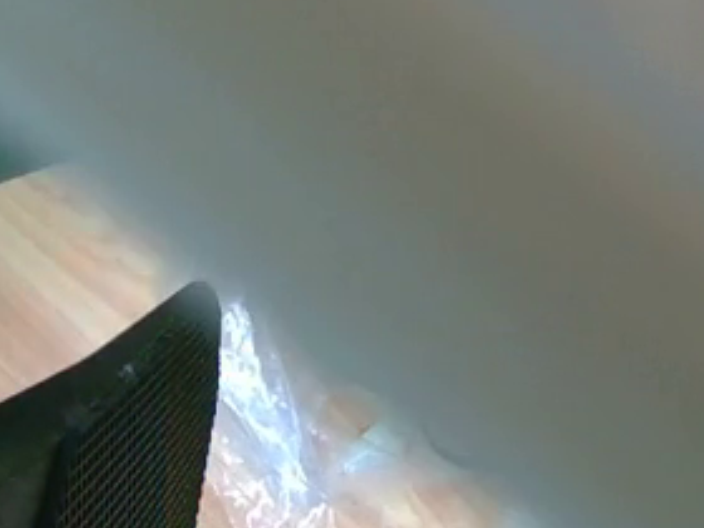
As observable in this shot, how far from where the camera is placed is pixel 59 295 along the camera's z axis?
24.8 cm

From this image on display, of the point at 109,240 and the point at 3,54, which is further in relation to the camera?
the point at 109,240

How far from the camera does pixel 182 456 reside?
13.1 cm

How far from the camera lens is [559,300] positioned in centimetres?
18.5

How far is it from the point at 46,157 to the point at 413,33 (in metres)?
0.080

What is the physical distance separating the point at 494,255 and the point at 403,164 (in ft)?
0.086

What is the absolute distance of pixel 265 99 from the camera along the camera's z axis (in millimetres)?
209

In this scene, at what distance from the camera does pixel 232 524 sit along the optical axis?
22.8 cm

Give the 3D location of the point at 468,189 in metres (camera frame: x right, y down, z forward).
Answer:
(0.023, -0.015, 0.192)

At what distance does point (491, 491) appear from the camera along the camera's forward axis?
7.73 inches

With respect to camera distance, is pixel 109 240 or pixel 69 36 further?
pixel 109 240

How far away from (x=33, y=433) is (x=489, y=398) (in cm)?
11.5

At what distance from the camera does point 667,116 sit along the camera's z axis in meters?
0.173

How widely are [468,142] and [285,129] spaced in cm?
4.1

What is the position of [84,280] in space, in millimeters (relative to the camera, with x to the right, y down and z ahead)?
(-65, 4, 243)

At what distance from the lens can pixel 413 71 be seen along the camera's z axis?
19.5 cm

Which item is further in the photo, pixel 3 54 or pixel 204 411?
pixel 3 54

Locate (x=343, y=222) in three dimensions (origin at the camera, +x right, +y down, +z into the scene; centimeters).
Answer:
(-0.2, -0.9, 20.5)

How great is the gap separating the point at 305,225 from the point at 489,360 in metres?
0.048

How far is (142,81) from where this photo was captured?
0.636 ft

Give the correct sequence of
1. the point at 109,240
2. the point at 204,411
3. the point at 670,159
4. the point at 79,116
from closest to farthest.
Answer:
1. the point at 204,411
2. the point at 670,159
3. the point at 79,116
4. the point at 109,240

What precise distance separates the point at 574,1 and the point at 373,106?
1.81 inches

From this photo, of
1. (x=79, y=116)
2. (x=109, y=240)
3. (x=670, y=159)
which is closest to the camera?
(x=670, y=159)
